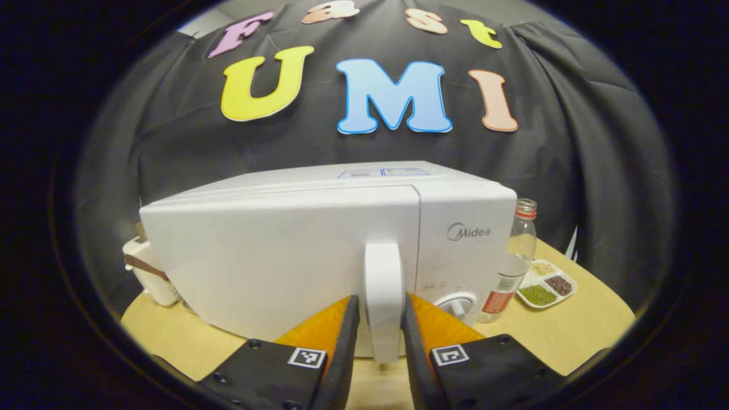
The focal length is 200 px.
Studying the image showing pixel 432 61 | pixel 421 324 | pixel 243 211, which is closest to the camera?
pixel 421 324

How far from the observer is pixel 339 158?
59.0 cm

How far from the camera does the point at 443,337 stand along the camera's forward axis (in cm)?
7.4

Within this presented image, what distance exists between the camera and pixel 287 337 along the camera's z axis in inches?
3.09

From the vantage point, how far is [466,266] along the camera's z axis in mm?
131

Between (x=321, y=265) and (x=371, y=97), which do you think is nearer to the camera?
(x=321, y=265)

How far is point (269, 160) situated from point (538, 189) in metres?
1.001

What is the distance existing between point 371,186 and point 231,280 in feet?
0.526

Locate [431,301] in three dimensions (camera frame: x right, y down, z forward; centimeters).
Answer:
(5.5, 9.3, 14.5)

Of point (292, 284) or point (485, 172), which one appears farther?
point (485, 172)

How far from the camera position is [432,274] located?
0.134 metres

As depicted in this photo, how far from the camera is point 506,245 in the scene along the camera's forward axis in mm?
125

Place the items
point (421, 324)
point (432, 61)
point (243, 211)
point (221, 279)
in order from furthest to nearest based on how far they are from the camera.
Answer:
point (432, 61)
point (221, 279)
point (243, 211)
point (421, 324)

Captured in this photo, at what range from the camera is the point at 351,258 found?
131 millimetres

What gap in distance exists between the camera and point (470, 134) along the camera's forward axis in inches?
22.51

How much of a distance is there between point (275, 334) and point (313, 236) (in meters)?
0.164

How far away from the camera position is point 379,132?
0.575 meters

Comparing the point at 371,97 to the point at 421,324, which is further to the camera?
the point at 371,97

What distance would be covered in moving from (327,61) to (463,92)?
0.484 m

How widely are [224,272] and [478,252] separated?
21.5cm

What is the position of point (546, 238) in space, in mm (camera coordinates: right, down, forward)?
(738, 156, 553)

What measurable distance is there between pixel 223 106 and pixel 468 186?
787 mm

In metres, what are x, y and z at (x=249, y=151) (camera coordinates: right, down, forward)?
(-0.374, -0.197, 0.551)
